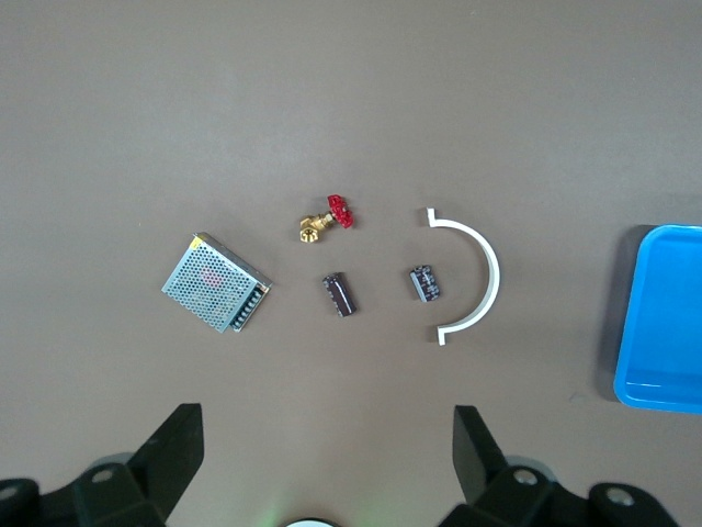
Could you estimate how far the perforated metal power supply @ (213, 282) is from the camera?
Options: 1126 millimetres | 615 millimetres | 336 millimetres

615 millimetres

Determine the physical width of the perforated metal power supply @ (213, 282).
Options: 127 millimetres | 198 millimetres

127 millimetres

